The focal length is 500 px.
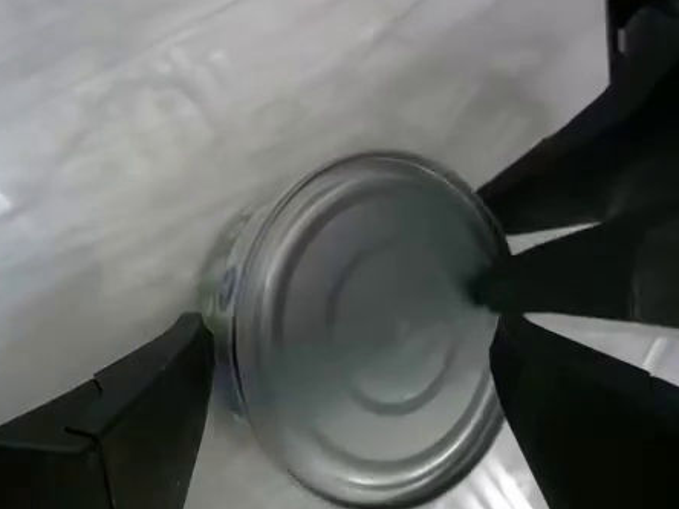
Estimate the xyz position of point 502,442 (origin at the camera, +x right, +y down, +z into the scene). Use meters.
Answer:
(0.061, 0.071, 0.191)

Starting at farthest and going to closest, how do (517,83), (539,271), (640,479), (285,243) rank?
1. (517,83)
2. (539,271)
3. (285,243)
4. (640,479)

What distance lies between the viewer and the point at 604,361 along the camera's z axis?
3.24 inches

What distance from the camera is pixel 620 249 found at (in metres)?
0.116

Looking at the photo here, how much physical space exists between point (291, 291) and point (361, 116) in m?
0.080

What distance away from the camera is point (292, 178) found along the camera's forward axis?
0.484ft

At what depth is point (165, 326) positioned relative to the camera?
125mm

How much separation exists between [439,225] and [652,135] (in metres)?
0.070

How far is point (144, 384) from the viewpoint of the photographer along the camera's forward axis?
0.234ft

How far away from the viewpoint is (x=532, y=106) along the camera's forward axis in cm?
21.3

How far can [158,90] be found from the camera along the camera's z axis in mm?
127

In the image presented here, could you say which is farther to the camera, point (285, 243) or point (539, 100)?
point (539, 100)

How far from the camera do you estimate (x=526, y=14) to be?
0.704 feet

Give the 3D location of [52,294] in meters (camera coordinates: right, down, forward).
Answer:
(-0.067, 0.009, 0.110)

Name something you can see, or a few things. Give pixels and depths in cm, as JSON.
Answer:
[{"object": "can", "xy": [361, 326], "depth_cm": 11.5}]

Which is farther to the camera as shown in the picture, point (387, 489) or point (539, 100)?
point (539, 100)

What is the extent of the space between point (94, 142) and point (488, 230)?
10.4 centimetres

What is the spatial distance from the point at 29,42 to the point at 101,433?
0.325 ft
